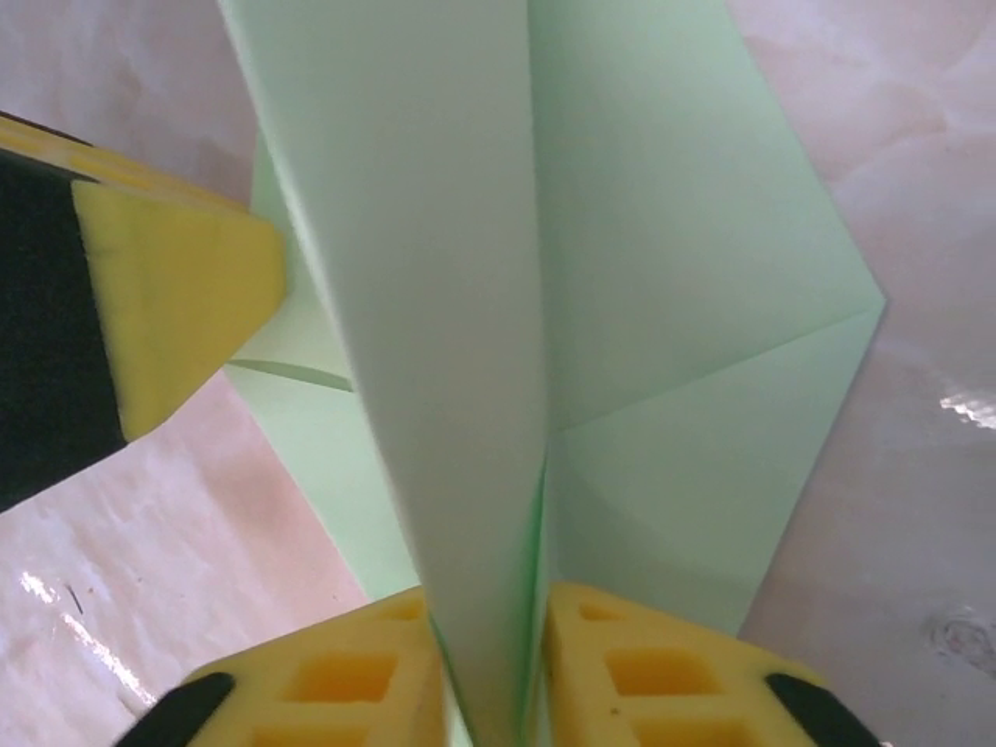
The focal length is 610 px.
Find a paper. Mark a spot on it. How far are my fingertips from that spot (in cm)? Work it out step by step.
Where the fingertips would meet: at (502, 611), depth ≈ 9.3 cm
Paper: at (696, 319), depth ≈ 9.2 cm
Ahead = object depth - fingertip depth = 9.2 - 9.3 = -0.1 cm
Right of the fingertips ≈ 2.9 cm
Down from the fingertips ≈ -4.4 cm
Distance = √(ahead² + right² + down²) = √((-0.1)² + 2.9² + (-4.4)²) = 5.3 cm
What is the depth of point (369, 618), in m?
0.077
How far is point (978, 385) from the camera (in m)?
0.078
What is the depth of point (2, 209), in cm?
6.5
